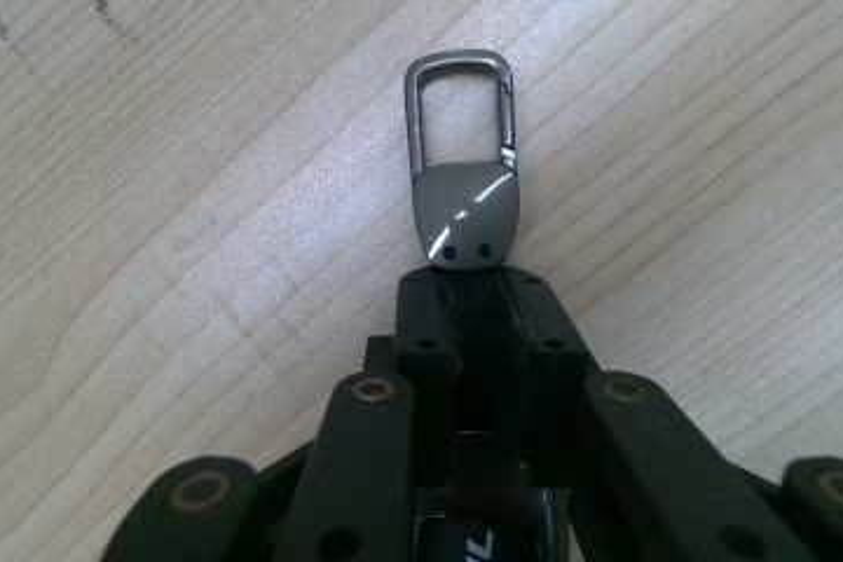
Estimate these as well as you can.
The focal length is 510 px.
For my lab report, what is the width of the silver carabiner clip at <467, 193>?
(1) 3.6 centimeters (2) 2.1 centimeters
(2) 2.1 centimeters
